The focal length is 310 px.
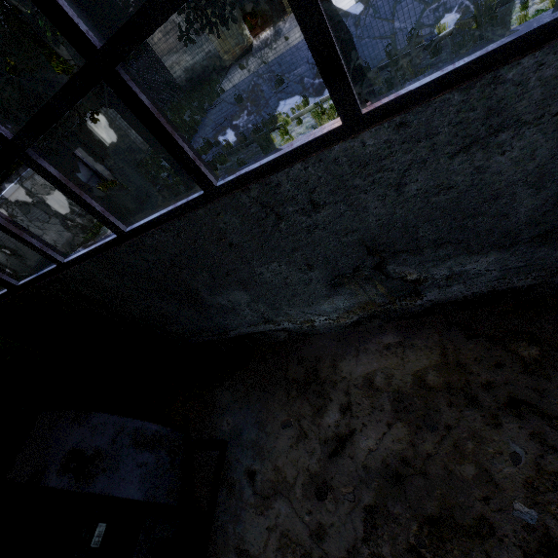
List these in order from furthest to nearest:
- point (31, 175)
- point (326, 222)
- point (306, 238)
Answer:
point (31, 175)
point (306, 238)
point (326, 222)

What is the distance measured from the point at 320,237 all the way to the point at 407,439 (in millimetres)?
2262

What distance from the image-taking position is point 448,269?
3.18m

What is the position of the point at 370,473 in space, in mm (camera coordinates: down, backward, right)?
(1990, -3287, 936)

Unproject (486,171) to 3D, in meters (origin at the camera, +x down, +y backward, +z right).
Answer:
(-0.79, -2.29, 1.53)

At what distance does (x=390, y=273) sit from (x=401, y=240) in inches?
19.7

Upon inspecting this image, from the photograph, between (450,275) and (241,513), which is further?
(241,513)

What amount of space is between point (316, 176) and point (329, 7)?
6115mm

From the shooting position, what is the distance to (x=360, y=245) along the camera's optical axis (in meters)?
3.05

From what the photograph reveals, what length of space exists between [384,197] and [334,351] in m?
2.40

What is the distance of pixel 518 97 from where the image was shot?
1.89 meters

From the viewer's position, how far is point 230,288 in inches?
154

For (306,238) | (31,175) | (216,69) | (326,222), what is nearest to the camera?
(326,222)

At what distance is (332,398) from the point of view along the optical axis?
394 cm

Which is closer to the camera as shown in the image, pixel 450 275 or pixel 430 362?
pixel 450 275

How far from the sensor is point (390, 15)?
1093 centimetres

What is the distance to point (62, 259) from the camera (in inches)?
155

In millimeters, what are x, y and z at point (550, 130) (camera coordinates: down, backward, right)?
(-968, -2016, 1760)

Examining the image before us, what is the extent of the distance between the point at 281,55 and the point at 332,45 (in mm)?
17466

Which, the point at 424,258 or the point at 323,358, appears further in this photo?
the point at 323,358

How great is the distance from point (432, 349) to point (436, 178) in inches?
82.6

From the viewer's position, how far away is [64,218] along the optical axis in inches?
563

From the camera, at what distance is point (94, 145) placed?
1730 centimetres
